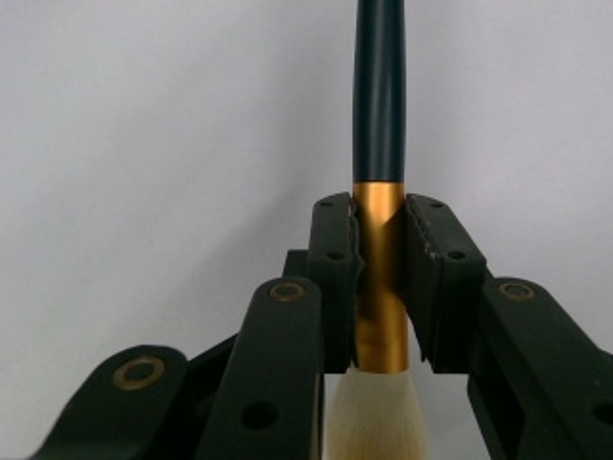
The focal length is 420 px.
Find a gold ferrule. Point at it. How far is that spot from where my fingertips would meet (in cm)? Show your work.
Where the fingertips would meet: pixel (386, 257), depth ≈ 11.4 cm
Gold ferrule: pixel (376, 196), depth ≈ 8.8 cm
Forward = object depth - fingertip depth = 8.8 - 11.4 = -2.6 cm
Right of the fingertips ≈ -0.4 cm
Down from the fingertips ≈ -1.5 cm
Straight-line distance = sqrt(forward^2 + right^2 + down^2) = sqrt((-2.6)^2 + (-0.4)^2 + (-1.5)^2) = 3.0 cm
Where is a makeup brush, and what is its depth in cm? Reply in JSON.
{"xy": [374, 416], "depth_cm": 8.7}
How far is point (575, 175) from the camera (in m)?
0.143
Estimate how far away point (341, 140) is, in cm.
14.3
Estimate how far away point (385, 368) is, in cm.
8.9
